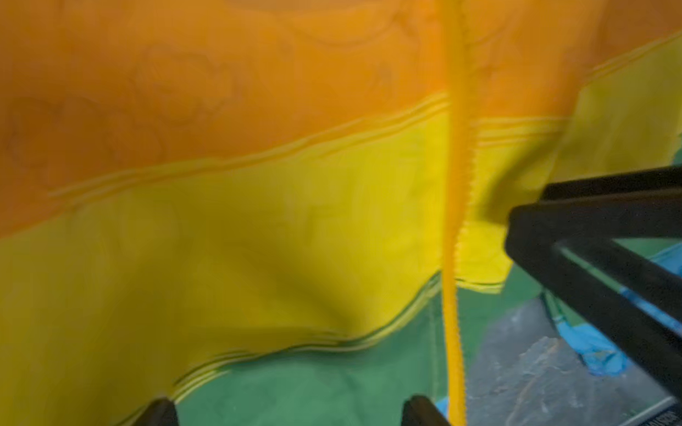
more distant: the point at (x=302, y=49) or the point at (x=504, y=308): point at (x=504, y=308)
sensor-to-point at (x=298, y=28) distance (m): 0.087
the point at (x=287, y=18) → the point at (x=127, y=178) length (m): 0.053
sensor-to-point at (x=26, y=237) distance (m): 0.076
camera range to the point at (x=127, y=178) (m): 0.084
